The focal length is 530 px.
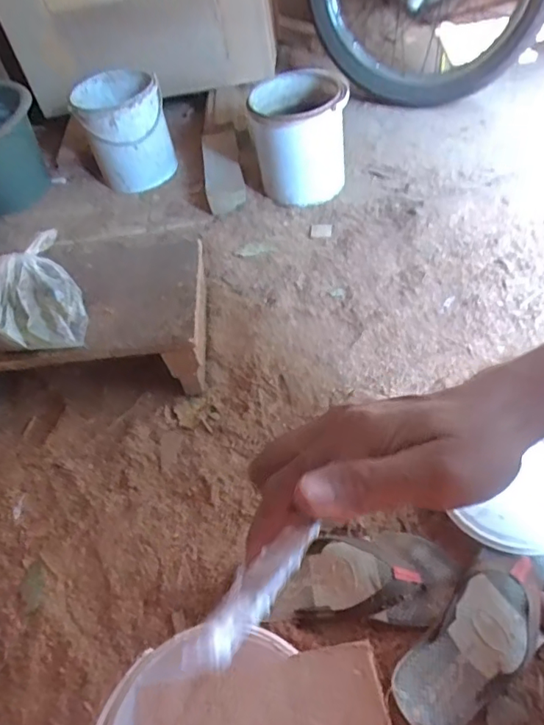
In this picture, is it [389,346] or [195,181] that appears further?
[195,181]

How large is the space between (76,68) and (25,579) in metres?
1.01

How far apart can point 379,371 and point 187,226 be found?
491 millimetres

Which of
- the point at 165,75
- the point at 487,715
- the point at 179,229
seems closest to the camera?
the point at 487,715

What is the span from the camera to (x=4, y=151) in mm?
1026

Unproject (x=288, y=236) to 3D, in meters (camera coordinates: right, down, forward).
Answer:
(0.031, -0.238, 1.007)

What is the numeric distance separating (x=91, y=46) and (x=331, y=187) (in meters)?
0.57

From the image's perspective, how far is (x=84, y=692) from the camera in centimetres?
59.4

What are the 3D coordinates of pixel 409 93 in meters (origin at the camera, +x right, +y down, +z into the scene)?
(0.302, -0.593, 1.173)

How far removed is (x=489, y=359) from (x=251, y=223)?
1.671 ft

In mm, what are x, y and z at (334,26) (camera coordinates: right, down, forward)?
(142, -770, 1221)

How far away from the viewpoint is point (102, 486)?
74.7 cm

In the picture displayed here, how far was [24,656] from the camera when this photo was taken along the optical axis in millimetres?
617

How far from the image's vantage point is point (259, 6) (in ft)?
3.81

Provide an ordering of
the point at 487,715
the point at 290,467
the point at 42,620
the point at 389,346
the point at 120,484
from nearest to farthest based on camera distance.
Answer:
the point at 290,467 → the point at 487,715 → the point at 42,620 → the point at 120,484 → the point at 389,346

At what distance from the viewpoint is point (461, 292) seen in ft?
2.89

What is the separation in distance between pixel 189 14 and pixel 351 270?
2.012 feet

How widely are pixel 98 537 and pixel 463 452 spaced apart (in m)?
0.59

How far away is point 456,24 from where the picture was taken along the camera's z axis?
3.858 feet

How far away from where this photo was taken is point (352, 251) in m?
0.97

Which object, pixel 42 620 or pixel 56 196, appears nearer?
pixel 42 620

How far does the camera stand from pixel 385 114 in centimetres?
120.2

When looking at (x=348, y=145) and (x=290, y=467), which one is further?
(x=348, y=145)
